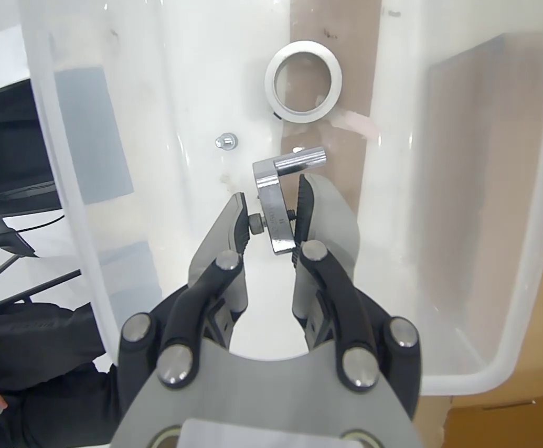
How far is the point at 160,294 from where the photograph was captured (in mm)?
234

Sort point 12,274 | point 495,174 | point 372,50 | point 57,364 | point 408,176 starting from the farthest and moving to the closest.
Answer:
1. point 12,274
2. point 57,364
3. point 408,176
4. point 372,50
5. point 495,174

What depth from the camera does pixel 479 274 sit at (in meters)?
0.125

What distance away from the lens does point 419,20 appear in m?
0.142

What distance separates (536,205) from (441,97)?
0.296 ft

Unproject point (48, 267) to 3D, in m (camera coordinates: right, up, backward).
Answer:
(-1.004, -0.206, -1.088)

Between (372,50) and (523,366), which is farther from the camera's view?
(523,366)

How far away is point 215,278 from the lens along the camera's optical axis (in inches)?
3.35

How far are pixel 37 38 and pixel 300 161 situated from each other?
11.9 centimetres

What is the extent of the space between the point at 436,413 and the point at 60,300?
4.549 feet

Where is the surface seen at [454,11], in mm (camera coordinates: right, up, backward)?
(117, 133, -138)

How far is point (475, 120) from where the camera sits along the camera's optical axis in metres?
0.118

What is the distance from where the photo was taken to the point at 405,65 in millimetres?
153

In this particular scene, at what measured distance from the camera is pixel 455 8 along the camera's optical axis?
137 millimetres

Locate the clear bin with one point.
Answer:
[499, 365]

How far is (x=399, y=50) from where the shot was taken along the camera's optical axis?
15.0 cm

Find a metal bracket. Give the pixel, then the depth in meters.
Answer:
(272, 190), 0.114 meters

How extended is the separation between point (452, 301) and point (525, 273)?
0.059 metres

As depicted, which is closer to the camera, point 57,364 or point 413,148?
point 413,148

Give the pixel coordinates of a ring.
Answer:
(274,85)
